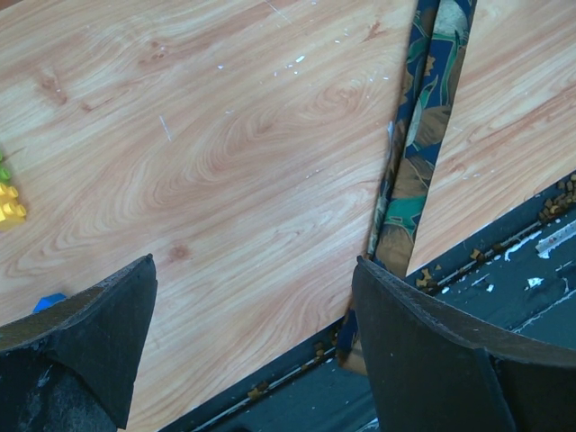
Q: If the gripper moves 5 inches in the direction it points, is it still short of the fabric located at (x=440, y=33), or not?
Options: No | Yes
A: Yes
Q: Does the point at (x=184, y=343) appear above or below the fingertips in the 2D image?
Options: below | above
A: below
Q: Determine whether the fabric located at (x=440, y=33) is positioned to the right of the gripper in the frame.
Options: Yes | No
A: Yes
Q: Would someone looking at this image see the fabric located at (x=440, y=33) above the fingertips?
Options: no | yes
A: yes
